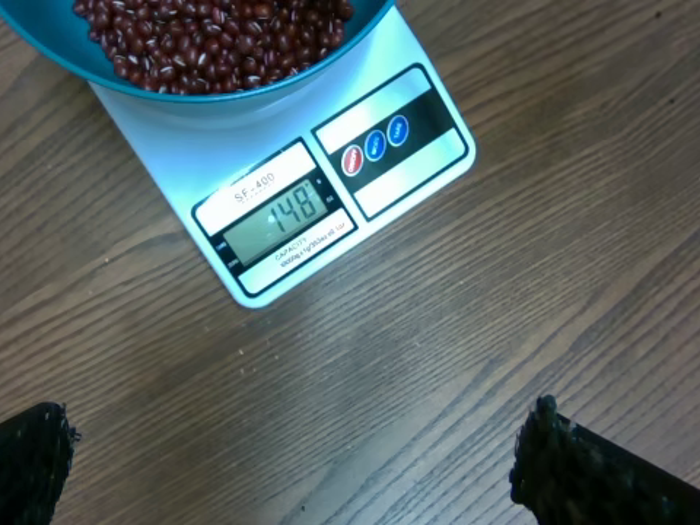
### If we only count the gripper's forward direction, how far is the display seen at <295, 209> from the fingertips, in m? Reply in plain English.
The forward distance from the fingertips along the approach axis to the display seen at <295, 209> is 0.164m.

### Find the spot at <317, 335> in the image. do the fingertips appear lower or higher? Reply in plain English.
The fingertips are lower in the image.

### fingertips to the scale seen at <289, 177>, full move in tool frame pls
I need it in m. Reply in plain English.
To land the fingertips on the scale seen at <289, 177>, translate the gripper 0.006m to the left, 0.005m up and 0.167m forward.

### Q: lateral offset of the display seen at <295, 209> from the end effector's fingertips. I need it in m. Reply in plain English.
Lining my fingers up with the display seen at <295, 209> takes a sideways move of 0.003m to the left.

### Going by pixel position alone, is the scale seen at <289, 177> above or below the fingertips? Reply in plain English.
The scale seen at <289, 177> appears above the fingertips in the frame.

